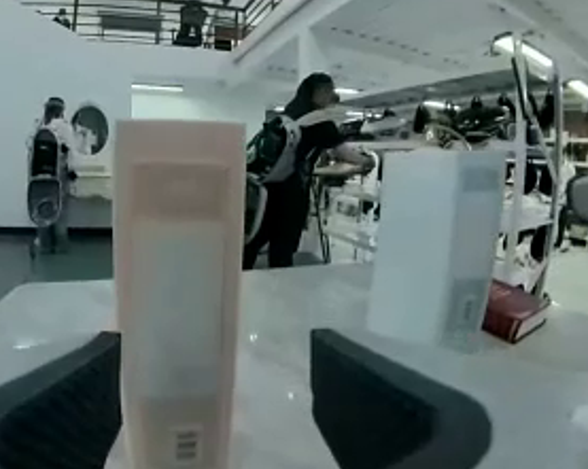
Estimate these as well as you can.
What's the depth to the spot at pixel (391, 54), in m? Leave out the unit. 3.941
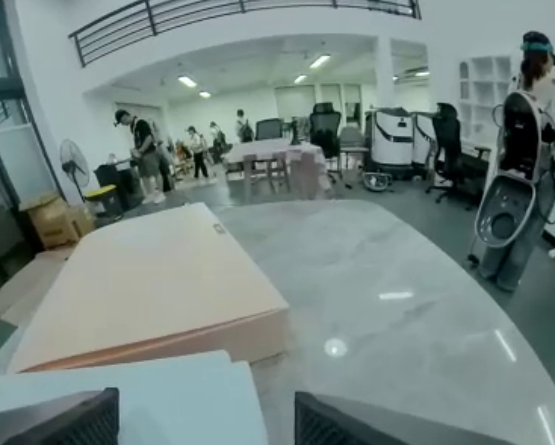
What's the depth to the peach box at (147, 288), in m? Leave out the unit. 0.180
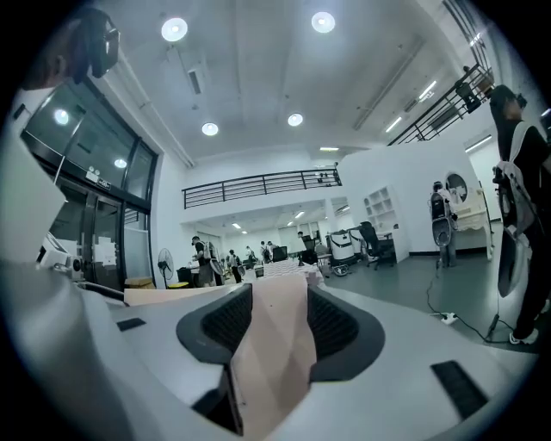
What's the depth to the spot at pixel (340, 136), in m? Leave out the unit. 5.471
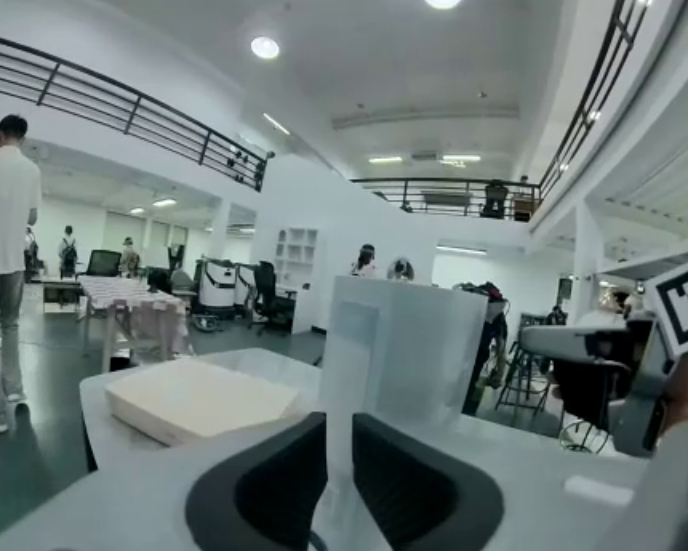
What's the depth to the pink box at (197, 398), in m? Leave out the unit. 0.367
